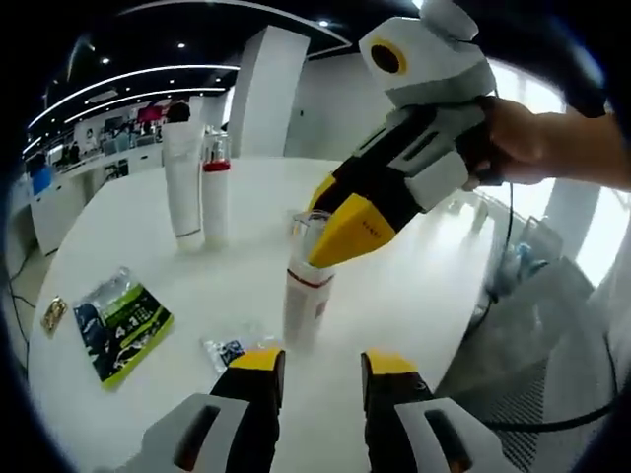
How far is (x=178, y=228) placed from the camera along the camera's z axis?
9.14 inches

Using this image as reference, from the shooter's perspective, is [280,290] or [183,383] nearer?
[183,383]

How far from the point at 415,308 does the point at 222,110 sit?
19.253 feet

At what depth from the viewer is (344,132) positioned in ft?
8.324

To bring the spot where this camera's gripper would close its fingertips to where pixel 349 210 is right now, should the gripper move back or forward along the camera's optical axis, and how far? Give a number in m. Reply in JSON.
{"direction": "back", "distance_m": 0.025}

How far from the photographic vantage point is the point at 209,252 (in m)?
0.274

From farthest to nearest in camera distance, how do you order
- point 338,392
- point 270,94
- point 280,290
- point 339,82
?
point 339,82, point 270,94, point 280,290, point 338,392

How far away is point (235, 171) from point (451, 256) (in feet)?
2.466

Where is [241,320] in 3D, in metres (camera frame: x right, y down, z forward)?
(-0.087, 0.065, 0.196)

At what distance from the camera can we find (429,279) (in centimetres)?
33.2

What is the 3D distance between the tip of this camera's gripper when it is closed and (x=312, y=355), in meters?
0.072

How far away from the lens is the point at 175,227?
230mm

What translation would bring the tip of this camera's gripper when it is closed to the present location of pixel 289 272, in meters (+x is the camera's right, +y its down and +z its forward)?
(-0.022, -0.040, 0.017)

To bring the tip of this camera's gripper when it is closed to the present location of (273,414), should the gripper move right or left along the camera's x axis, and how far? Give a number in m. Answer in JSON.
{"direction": "left", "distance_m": 0.017}

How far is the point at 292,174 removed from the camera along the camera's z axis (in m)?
0.753

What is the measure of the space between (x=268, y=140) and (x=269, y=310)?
2.792 metres

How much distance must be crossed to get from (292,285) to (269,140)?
9.345 feet

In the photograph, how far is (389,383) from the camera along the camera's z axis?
0.236ft

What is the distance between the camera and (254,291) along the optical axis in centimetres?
23.5

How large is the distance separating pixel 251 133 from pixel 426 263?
8.684 ft

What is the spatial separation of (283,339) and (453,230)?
0.679 metres

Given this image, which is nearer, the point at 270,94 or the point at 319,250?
the point at 319,250

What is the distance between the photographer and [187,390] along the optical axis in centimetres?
11.9

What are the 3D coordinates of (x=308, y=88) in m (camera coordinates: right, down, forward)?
(-0.286, -2.813, 2.607)

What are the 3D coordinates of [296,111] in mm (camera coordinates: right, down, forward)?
(-499, -2504, 2920)

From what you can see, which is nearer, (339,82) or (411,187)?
(411,187)

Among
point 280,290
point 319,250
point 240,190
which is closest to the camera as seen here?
point 319,250
